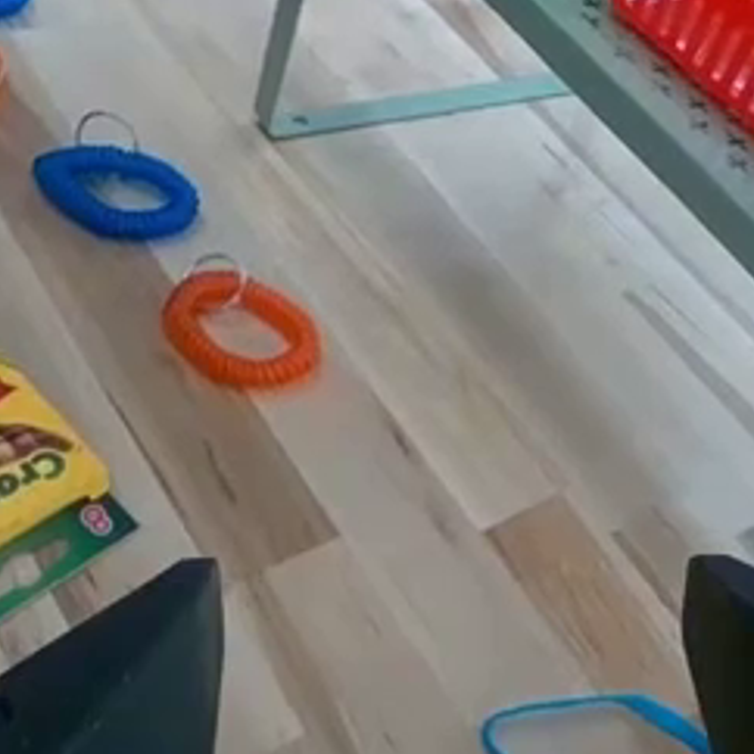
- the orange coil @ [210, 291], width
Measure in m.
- Roughly 0.058 m.
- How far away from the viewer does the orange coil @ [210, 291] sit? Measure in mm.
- The depth is 370 mm.
